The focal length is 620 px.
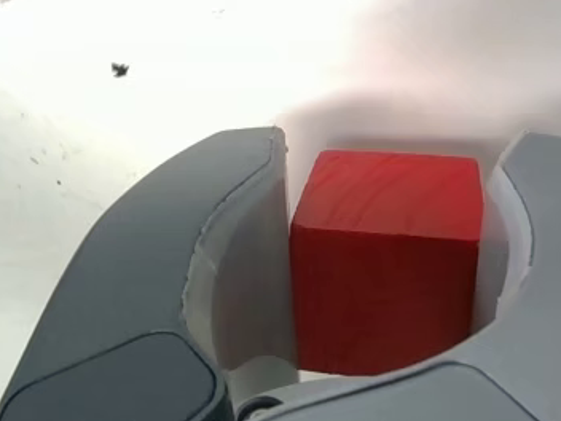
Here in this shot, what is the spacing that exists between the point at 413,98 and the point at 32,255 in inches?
6.09

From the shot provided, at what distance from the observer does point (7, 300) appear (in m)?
0.255

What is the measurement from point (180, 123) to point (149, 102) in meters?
0.012

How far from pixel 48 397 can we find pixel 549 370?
5.3cm

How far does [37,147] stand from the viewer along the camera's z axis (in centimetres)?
21.1

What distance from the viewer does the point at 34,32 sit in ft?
0.620

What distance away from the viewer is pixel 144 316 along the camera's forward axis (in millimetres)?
78

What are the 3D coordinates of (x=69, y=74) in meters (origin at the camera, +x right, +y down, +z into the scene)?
(-0.066, -0.043, 0.194)

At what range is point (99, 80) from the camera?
7.61 inches

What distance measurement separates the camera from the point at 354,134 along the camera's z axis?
0.612ft

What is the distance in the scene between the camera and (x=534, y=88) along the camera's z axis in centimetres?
16.9

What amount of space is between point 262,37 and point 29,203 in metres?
0.109

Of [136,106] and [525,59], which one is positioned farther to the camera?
[136,106]

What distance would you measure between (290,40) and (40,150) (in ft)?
0.317

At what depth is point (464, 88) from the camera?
173 mm

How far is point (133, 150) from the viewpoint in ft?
0.672

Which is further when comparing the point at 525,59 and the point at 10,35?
the point at 10,35

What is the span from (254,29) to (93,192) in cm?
8.4

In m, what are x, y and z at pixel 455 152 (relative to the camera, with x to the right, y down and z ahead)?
(0.052, -0.017, 0.184)

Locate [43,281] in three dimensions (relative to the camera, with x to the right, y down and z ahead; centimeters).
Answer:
(-9.3, 2.8, 24.5)
